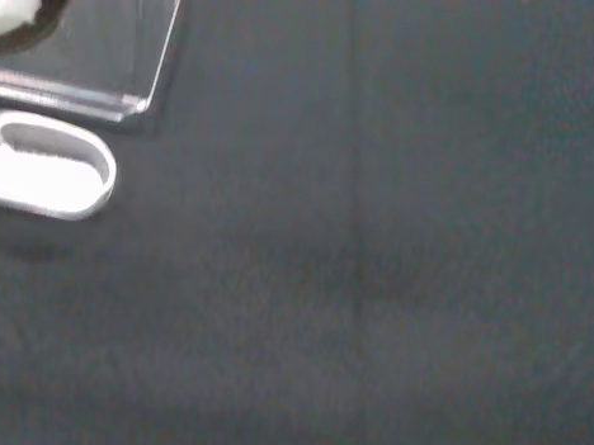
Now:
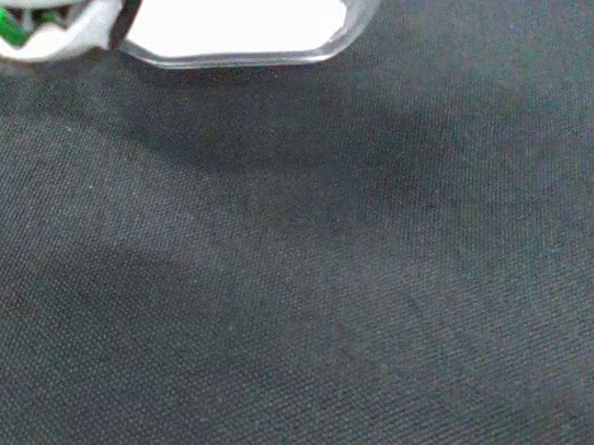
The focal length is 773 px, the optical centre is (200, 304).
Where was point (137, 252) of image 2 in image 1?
out of view
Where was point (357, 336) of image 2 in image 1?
[83, 378]
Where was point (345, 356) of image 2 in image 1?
[76, 389]
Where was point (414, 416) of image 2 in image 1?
[105, 415]
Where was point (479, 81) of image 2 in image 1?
[162, 232]
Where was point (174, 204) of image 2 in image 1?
out of view
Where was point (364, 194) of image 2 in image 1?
[94, 302]
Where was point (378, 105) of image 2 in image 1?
[107, 249]
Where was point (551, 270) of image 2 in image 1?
[181, 339]
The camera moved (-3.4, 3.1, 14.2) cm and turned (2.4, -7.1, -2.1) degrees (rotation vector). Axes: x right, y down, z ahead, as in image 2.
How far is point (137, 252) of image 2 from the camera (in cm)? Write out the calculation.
Same point in image 1: out of view, so can't triangulate
Estimated depth ≈ 13.3 cm
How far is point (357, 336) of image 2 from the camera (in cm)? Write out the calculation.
Same point in image 1: (83, 378)
Lens distortion: small
With the camera's turn undone = (83, 378) rotated by (-2.4, 7.1, 2.1) degrees = (176, 407)
Disparity in x = 176 - 357 = -181 px
Pixels from centre = 176 - 200 = -24 px
Depth = (focal length × move right - pixels from centre × move ahead) / disparity = (773 × (-3.4) - (-24) × 14.2) / (-181) = (-2628.2 - (-340.8)) / (-181) = -2287.4 / (-181) = 12.6 cm
